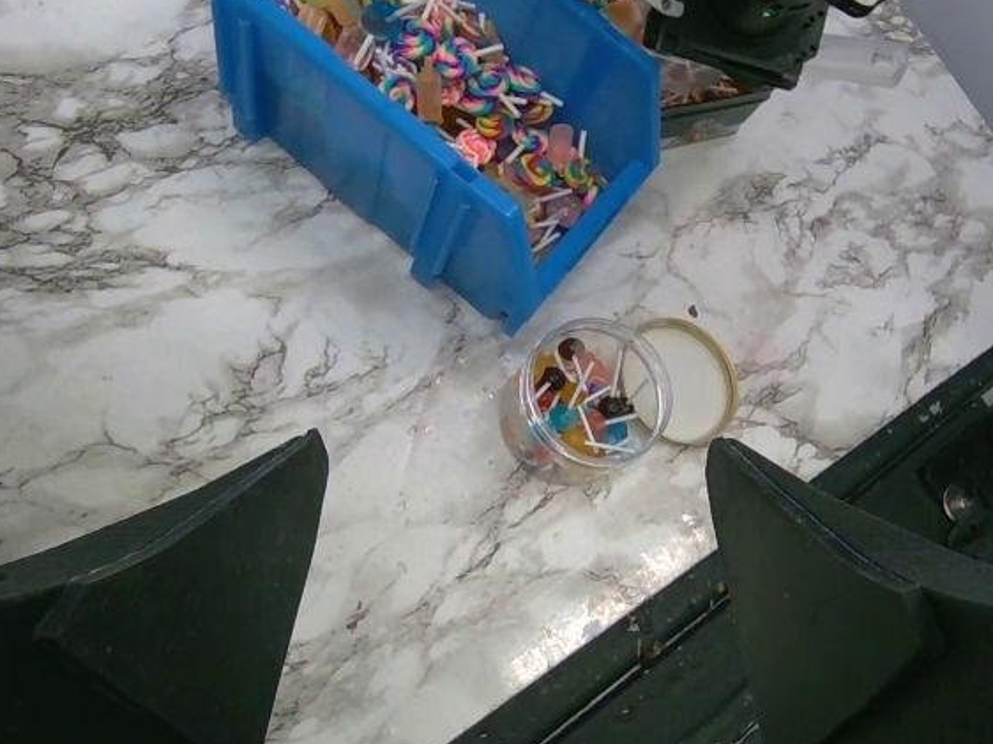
Query: Forward gap along the gripper's axis between gripper tips and the blue bin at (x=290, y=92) (cm)?
Result: 25.9 cm
Query: Tell me how far the end effector's fingertips are from the jar. Give it in cm.
Result: 21.0 cm
Query: Figure out whether the blue bin lies left or right of the hand.
Result: left
